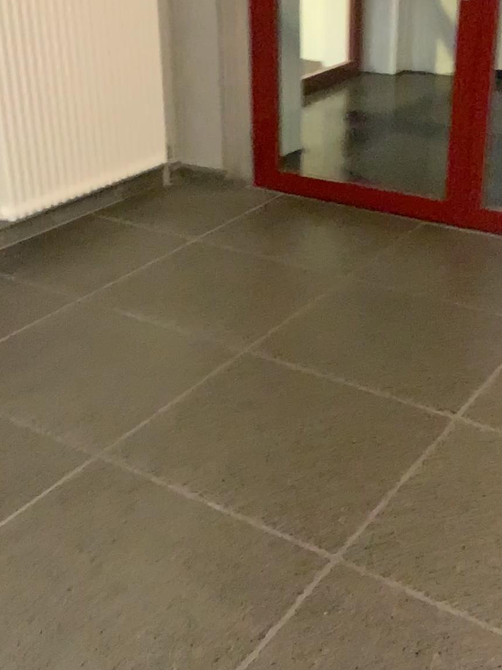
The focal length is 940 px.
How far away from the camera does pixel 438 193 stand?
414 cm

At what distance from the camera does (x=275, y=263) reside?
12.0 ft

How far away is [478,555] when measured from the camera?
215cm

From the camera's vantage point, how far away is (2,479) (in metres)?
2.43

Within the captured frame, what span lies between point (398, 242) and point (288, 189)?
697mm

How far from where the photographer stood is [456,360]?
292 centimetres

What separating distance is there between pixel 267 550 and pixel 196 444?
0.46 meters

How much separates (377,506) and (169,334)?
1085 mm

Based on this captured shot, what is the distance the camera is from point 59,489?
7.85 ft

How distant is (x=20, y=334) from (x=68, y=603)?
1.31 meters

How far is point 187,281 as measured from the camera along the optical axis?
3.51 meters

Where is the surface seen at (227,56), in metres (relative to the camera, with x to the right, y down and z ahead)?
(-0.11, -1.29, 4.28)

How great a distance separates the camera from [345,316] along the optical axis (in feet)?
10.5

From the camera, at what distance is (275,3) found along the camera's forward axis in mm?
4149

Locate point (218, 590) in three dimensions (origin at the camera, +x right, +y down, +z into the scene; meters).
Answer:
(-0.07, 0.54, 2.07)

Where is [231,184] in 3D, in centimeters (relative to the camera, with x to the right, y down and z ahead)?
(-9, -72, 446)
